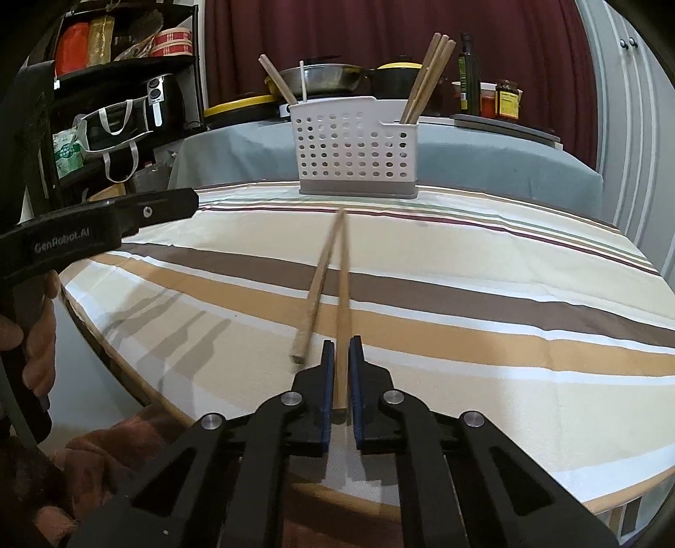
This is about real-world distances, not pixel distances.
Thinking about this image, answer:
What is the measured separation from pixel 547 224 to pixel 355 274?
0.292 metres

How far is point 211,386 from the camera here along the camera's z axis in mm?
117

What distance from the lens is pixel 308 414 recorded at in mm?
77

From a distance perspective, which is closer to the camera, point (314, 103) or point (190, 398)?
point (190, 398)

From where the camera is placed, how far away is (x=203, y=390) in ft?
0.377

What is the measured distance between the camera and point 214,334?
14.9 cm

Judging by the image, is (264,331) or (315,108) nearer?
(264,331)

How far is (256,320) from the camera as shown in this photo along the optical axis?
15.9 cm

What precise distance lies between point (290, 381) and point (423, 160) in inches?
20.58

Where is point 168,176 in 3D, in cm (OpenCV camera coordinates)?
(-71.1, -44.2, 81.6)

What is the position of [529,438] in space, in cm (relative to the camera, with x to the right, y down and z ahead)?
(8.4, 6.9, 7.7)

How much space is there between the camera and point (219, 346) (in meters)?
0.141

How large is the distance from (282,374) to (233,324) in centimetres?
5.5

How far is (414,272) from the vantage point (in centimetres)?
18.9

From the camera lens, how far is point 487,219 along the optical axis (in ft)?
0.893

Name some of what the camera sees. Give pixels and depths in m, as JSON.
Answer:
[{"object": "caddy", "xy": [357, 146], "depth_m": 0.318}]

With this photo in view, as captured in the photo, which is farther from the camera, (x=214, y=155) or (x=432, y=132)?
(x=214, y=155)

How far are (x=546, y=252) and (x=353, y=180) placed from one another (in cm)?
27.1
